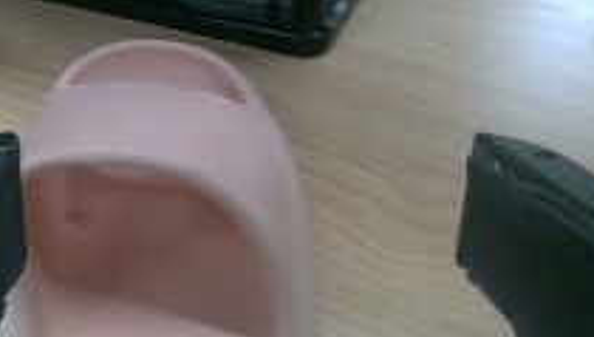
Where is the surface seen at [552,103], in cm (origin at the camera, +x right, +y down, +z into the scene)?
(11.4, -3.0, 30.1)

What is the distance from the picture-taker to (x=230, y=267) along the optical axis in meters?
0.218

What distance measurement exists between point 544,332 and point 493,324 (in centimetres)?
14.9

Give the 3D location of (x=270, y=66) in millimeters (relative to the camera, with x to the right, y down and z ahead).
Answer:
(-15, -53, 321)

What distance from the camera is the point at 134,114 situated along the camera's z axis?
0.194 m

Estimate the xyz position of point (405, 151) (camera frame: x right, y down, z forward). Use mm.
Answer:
(46, -8, 282)

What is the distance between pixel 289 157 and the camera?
27.2 cm

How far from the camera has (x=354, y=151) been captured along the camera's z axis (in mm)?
281

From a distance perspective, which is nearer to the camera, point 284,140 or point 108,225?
point 108,225

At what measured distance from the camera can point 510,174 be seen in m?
0.091

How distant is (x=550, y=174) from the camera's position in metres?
0.087

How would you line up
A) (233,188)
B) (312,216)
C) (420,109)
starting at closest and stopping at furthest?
(233,188) < (312,216) < (420,109)

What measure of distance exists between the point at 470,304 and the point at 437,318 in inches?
0.53

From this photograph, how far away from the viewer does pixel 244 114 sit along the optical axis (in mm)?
225

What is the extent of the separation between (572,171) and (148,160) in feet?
0.384

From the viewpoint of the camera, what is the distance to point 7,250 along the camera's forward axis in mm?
83

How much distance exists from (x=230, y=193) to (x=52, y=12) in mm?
251

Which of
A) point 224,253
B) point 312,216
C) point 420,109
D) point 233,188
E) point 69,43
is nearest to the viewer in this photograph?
point 233,188

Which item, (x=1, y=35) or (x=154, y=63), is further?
(x=1, y=35)

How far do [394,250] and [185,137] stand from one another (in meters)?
0.100

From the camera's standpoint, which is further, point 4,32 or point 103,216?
point 4,32

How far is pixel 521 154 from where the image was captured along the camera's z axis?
0.092m

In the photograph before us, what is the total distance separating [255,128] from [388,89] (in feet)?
0.357
